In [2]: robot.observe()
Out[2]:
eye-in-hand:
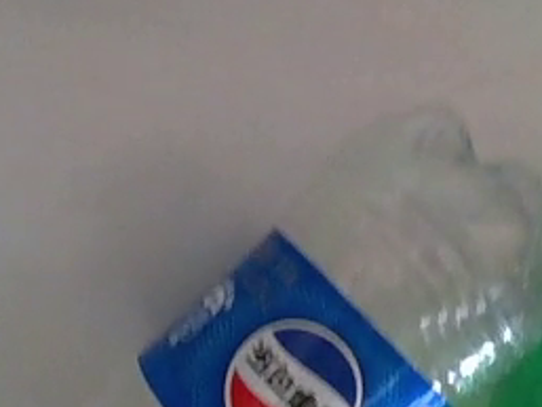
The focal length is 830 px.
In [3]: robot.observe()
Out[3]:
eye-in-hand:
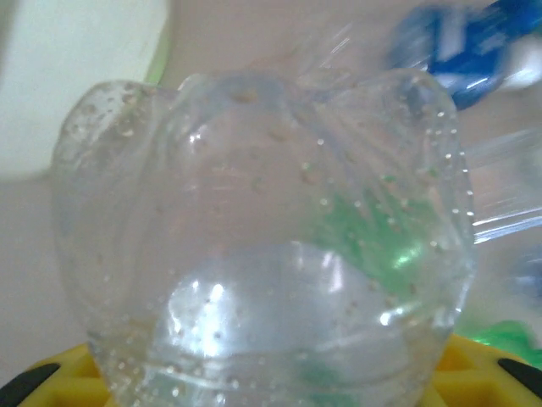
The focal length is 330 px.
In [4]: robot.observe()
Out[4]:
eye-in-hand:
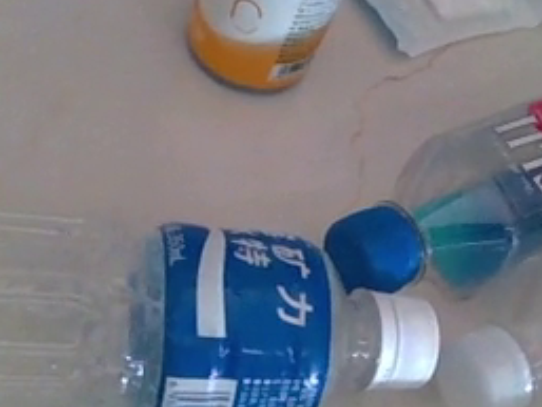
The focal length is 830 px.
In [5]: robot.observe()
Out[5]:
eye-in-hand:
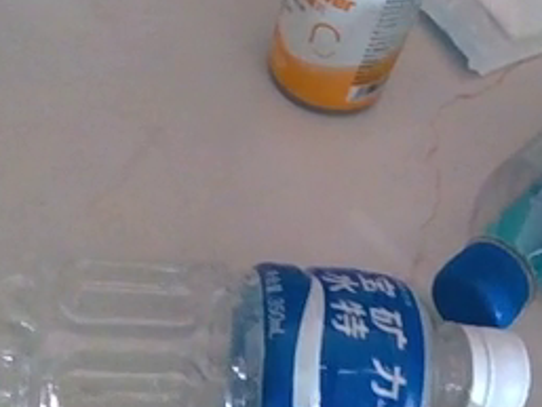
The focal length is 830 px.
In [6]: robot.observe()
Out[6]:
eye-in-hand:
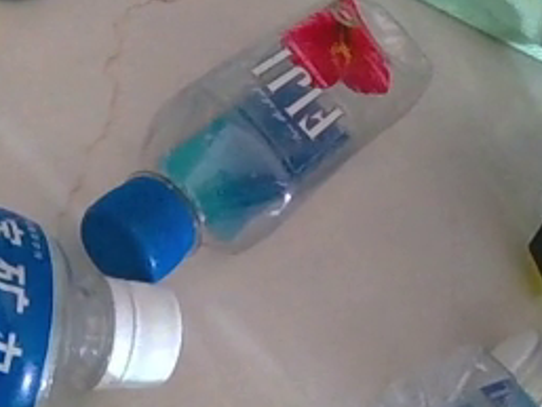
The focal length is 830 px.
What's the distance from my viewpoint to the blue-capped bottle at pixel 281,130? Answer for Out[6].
27.4 cm
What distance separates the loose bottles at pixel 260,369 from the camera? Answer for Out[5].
22.3 cm
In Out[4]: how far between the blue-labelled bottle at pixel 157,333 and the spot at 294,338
3.6 cm
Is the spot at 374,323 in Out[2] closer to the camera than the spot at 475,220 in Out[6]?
yes
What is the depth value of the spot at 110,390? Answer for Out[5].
21.7 cm
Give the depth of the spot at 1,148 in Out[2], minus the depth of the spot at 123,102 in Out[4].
-11.8 cm
